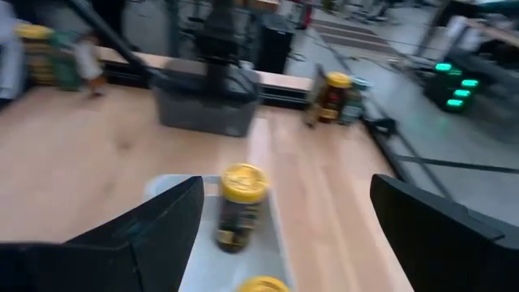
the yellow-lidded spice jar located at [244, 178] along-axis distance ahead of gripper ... 0.149 metres
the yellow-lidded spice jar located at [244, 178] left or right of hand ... left
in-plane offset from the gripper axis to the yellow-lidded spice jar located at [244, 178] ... 0.025 metres left, then 0.075 metres down
